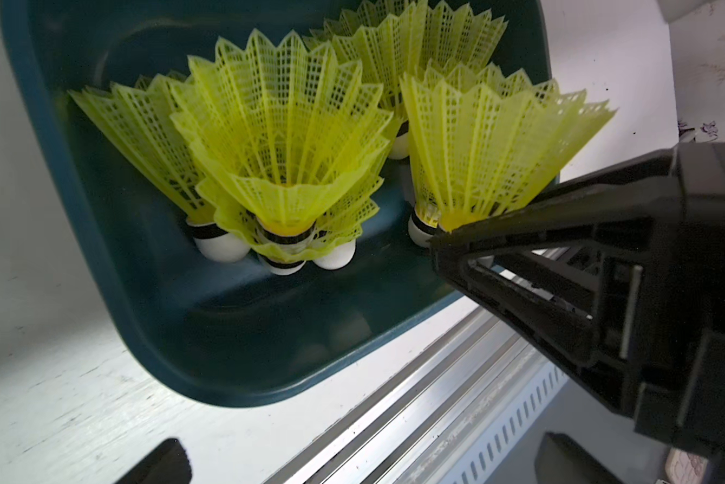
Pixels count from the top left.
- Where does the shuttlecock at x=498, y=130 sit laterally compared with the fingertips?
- The left-right offset of the shuttlecock at x=498, y=130 with respect to the end effector is 4.9 cm right.
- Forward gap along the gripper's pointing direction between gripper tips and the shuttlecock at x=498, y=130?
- The shuttlecock at x=498, y=130 lies ahead of the gripper tips, along the gripper axis, by 7.8 cm.
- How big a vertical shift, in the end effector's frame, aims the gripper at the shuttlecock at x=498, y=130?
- In the wrist camera image, the vertical offset of the shuttlecock at x=498, y=130 from the gripper's pointing line is 6.3 cm up.
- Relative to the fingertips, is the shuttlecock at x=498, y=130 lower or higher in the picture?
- In the picture, the shuttlecock at x=498, y=130 appears higher than the fingertips.
